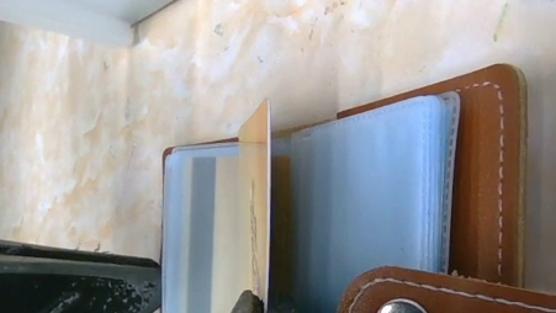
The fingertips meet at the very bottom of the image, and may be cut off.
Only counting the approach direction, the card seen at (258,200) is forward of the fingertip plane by 0.030 m.
